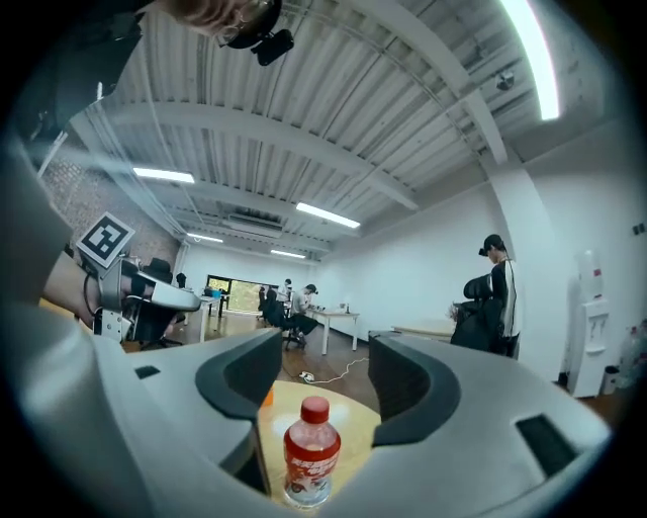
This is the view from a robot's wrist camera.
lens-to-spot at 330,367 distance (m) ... 1.89
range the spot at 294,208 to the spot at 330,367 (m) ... 2.94
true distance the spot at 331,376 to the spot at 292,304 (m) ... 1.49
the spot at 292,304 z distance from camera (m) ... 2.80
